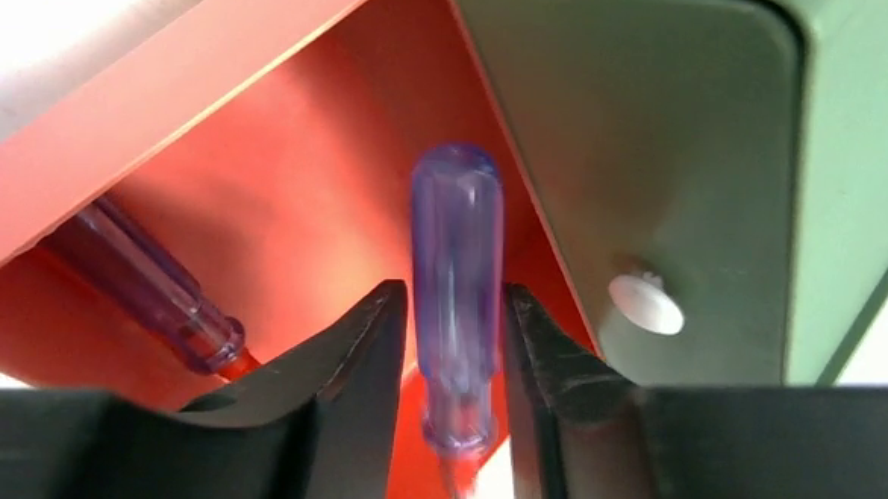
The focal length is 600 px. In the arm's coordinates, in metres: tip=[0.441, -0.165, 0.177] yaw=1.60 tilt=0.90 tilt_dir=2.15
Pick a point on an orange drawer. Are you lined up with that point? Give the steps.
Orange drawer: at (318, 147)
Going straight down, the gripper lands at: (452, 295)
Gap right in the image ~ 0.015 m (measured in the arm's xy plane; from this camera angle, the point appears left of the landing spot)
Gap up in the image ~ 0.017 m
Image right, in the arm's axes = (cos(yaw), sin(yaw)) = (cos(1.60), sin(1.60)) = (-0.029, 1.000)
Image up, in the arm's axes = (-sin(yaw), cos(yaw)) = (-1.000, -0.029)
Move = gap right * image right + gap up * image up = 0.015 * (-0.029, 1.000) + 0.017 * (-1.000, -0.029) = (-0.017, 0.015) m
Target = tip + move = (0.441, -0.165) + (-0.017, 0.015) = (0.424, -0.150) m
Length of the move = sqrt((-0.017)**2 + 0.015**2) = 0.023 m
Lined up (within 0.02 m)? 0.023 >= 0.02, so no
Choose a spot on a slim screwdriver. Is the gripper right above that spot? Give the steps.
Slim screwdriver: at (455, 299)
Going straight down, the gripper lands at: (452, 295)
Gap right in the image ~ -0.007 m
Gap up in the image ~ 0.005 m
Image right, in the arm's axes = (cos(yaw), sin(yaw)) = (cos(1.60), sin(1.60)) = (-0.029, 1.000)
Image up, in the arm's axes = (-sin(yaw), cos(yaw)) = (-1.000, -0.029)
Move = gap right * image right + gap up * image up = -0.007 * (-0.029, 1.000) + 0.005 * (-1.000, -0.029) = (-0.005, -0.007) m
Target = tip + move = (0.441, -0.165) + (-0.005, -0.007) = (0.436, -0.172) m
Length of the move = sqrt((-0.005)**2 + (-0.007)**2) = 0.009 m
Lined up (within 0.02 m)? 0.009 < 0.02, so yes
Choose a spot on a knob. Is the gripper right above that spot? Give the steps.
Knob: at (647, 302)
Going straight down, the gripper lands at: (452, 295)
Gap right in the image ~ 0.036 m
Gap up in the image ~ -0.004 m
Image right, in the arm's axes = (cos(yaw), sin(yaw)) = (cos(1.60), sin(1.60)) = (-0.029, 1.000)
Image up, in the arm's axes = (-sin(yaw), cos(yaw)) = (-1.000, -0.029)
Move = gap right * image right + gap up * image up = 0.036 * (-0.029, 1.000) + (-0.004) * (-1.000, -0.029) = (0.003, 0.036) m
Target = tip + move = (0.441, -0.165) + (0.003, 0.036) = (0.444, -0.129) m
Length of the move = sqrt(0.003**2 + 0.036**2) = 0.036 m
Lined up (within 0.02 m)? 0.036 >= 0.02, so no
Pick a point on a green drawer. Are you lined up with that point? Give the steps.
Green drawer: at (667, 117)
Going straight down, the gripper lands at: (452, 295)
Gap right in the image ~ 0.012 m
Gap up in the image ~ 0.053 m
Image right, in the arm's axes = (cos(yaw), sin(yaw)) = (cos(1.60), sin(1.60)) = (-0.029, 1.000)
Image up, in the arm's axes = (-sin(yaw), cos(yaw)) = (-1.000, -0.029)
Move = gap right * image right + gap up * image up = 0.012 * (-0.029, 1.000) + 0.053 * (-1.000, -0.029) = (-0.053, 0.010) m
Target = tip + move = (0.441, -0.165) + (-0.053, 0.010) = (0.388, -0.155) m
Length of the move = sqrt((-0.053)**2 + 0.010**2) = 0.054 m
Lined up (within 0.02 m)? 0.054 >= 0.02, so no
